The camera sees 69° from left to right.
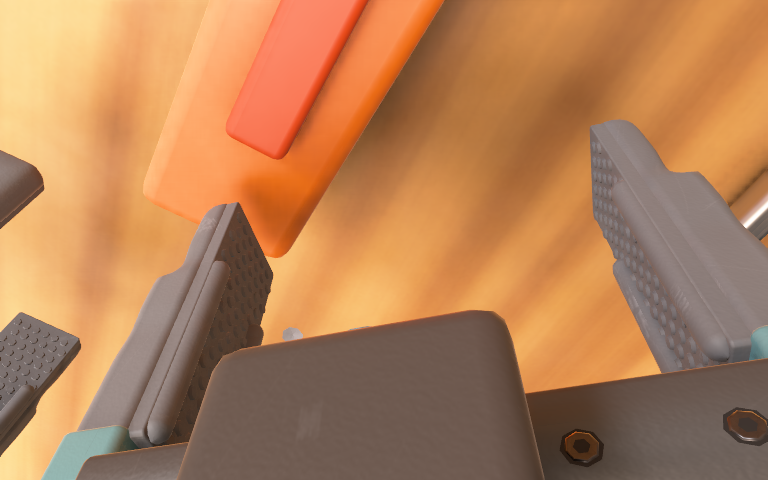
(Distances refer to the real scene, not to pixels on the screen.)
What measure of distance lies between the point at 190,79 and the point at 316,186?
46 mm

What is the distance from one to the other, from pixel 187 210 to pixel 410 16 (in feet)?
0.305

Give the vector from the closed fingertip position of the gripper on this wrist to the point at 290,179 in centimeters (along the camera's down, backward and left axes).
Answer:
(-0.9, -1.3, 3.7)

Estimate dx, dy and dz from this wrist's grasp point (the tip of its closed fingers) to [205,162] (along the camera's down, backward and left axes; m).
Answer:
(-0.014, -0.011, 0.063)

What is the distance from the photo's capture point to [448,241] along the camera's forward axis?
0.244 metres

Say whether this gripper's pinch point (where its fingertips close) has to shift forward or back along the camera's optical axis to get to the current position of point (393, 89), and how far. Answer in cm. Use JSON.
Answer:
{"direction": "forward", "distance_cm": 4.6}

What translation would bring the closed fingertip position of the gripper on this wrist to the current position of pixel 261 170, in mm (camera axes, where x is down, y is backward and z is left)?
(-12, -12, 46)

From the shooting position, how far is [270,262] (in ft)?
0.847

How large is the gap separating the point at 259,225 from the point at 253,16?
0.217 feet

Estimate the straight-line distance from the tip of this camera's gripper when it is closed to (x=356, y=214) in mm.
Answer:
83

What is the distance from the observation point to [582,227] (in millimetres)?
235

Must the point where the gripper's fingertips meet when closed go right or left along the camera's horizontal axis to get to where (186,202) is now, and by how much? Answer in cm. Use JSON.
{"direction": "left", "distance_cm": 7.2}

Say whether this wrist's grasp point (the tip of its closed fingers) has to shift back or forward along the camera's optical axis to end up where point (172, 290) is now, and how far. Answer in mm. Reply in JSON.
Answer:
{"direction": "back", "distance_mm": 30}

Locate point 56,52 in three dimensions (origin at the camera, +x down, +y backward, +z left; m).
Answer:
(-0.068, -0.203, 0.118)

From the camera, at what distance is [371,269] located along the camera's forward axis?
25.7cm

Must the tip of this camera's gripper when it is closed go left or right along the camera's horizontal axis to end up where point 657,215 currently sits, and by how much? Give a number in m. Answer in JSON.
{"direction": "right", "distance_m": 0.044}

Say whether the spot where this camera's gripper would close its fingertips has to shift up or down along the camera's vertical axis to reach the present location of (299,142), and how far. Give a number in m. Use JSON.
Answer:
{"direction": "up", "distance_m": 0.019}

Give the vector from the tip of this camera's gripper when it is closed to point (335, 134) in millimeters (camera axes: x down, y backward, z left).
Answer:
(-21, -3, 23)

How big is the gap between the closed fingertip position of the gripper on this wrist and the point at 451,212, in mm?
79

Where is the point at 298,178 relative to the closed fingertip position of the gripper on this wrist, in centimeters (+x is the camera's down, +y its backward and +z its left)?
(-0.9, -1.2, 3.5)
